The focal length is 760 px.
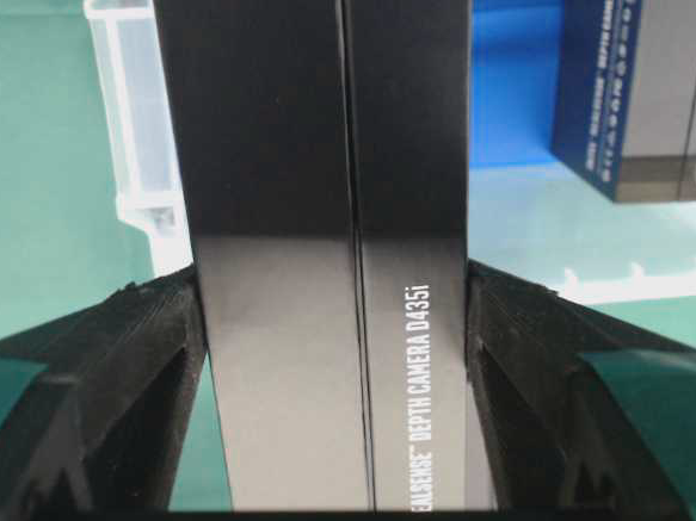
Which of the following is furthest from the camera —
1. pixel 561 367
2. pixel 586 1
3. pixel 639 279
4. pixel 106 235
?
pixel 106 235

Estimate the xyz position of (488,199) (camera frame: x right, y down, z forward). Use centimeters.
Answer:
(7.9, -3.4, 42.7)

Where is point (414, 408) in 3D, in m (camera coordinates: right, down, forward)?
(0.014, 0.031, 0.158)

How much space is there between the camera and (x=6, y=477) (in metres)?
0.083

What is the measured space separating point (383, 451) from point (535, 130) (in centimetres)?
33.1

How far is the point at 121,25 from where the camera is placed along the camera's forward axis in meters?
0.262

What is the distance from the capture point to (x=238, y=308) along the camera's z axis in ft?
0.487

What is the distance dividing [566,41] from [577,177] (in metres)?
0.080

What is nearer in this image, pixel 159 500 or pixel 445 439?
pixel 159 500

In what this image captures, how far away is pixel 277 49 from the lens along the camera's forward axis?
0.130 m

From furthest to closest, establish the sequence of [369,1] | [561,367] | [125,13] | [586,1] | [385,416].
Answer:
[586,1] > [125,13] > [385,416] > [369,1] > [561,367]

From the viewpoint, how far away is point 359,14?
128 mm

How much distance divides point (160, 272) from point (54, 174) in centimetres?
17.0

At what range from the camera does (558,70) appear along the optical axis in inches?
17.30

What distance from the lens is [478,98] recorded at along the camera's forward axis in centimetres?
44.4

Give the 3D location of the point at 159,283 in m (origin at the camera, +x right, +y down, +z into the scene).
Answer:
(-0.036, 0.004, 0.144)

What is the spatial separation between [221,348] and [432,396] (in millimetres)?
44

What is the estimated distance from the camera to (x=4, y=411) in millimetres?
90

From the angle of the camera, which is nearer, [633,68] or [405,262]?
[405,262]

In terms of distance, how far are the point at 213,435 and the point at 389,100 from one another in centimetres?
42.3

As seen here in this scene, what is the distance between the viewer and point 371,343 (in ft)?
0.499
